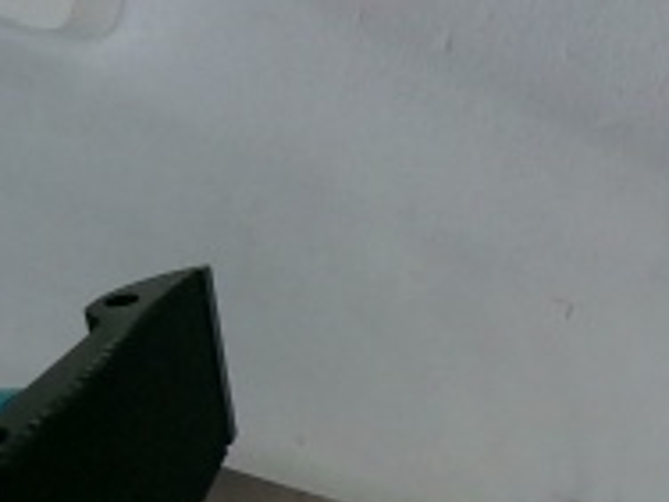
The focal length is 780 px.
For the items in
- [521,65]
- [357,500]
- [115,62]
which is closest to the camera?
[521,65]

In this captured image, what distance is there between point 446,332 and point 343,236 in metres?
0.05

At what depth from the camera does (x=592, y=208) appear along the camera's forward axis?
255 millimetres

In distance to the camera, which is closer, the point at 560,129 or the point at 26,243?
the point at 560,129

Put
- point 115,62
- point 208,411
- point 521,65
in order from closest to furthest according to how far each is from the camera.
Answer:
point 208,411 < point 521,65 < point 115,62

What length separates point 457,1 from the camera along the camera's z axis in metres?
0.25

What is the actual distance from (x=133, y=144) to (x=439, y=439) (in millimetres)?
146

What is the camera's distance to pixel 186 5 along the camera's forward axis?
263mm

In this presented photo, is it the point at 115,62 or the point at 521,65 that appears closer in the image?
the point at 521,65

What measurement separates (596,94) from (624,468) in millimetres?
138

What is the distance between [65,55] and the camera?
273 millimetres

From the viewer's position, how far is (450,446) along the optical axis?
0.922 ft

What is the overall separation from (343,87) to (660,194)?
4.40 inches

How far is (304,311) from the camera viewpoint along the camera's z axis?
27.9 centimetres

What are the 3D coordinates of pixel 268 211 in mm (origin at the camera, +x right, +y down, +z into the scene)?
(-21, -13, 273)

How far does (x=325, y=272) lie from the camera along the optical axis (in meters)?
0.27

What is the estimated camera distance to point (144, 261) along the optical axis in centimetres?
28.4

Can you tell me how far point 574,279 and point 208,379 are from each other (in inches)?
7.41

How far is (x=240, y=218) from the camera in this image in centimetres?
27.5

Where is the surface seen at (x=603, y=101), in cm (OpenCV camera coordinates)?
(8.8, -5.0, 24.7)

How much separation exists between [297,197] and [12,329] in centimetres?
11.2

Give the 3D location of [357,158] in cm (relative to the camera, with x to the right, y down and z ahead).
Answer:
(0.9, -3.1, 26.4)

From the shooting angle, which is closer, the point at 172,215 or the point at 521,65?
the point at 521,65
